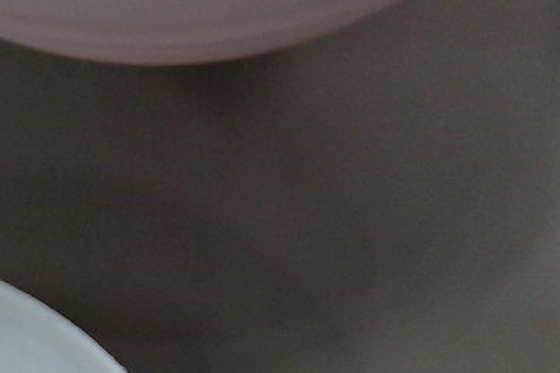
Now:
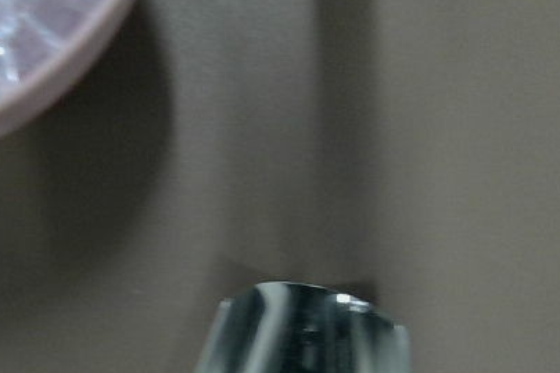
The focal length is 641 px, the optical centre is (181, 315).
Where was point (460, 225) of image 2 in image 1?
out of view
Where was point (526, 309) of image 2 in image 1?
out of view
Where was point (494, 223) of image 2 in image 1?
out of view
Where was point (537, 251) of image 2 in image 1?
out of view
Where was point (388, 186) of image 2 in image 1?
out of view
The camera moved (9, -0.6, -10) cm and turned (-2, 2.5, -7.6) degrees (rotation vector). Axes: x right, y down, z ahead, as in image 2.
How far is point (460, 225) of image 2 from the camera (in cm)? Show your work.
Match in image 1: out of view, so can't triangulate
Depth ≈ 26.6 cm
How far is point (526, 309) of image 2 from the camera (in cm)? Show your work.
Match in image 1: out of view, so can't triangulate
Depth ≈ 26.7 cm
